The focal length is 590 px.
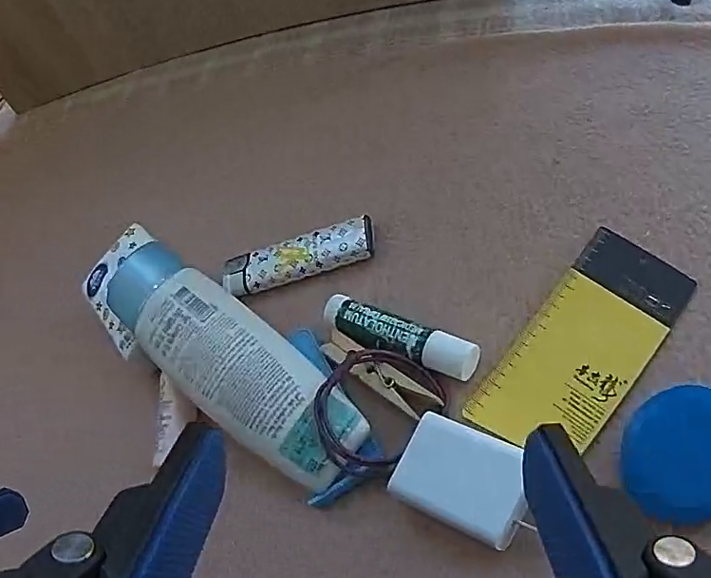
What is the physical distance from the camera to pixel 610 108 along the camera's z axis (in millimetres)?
255

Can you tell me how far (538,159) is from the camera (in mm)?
260

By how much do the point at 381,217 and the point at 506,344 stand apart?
92 mm

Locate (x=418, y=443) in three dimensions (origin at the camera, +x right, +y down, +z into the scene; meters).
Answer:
(0.022, 0.055, 0.203)

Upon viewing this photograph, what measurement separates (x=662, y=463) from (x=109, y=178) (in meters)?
0.399

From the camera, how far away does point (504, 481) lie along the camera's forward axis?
0.183 meters

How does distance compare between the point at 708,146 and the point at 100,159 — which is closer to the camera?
the point at 708,146

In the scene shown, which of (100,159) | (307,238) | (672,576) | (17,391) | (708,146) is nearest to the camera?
(672,576)

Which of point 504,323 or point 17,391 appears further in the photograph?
point 17,391

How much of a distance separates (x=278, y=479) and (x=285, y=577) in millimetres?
43

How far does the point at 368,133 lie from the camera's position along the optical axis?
31.2 cm

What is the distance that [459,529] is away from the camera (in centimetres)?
18.6

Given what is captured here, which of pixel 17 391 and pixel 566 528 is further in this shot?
pixel 17 391

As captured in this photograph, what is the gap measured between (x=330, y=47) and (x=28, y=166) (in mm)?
324

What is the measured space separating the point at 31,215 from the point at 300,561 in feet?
1.237

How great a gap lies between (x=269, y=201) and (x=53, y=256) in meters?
0.195

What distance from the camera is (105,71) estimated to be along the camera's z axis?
1.581 feet

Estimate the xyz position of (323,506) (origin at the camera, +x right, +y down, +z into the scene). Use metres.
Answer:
(-0.014, 0.089, 0.229)

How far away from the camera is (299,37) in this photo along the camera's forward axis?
38.7 centimetres

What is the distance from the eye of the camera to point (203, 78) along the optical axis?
41.6 centimetres

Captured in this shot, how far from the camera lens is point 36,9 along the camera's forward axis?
0.433m

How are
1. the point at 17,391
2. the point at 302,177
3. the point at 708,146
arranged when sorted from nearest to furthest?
1. the point at 708,146
2. the point at 302,177
3. the point at 17,391

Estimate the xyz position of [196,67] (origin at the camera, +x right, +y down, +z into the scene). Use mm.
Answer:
(-126, -174, 429)
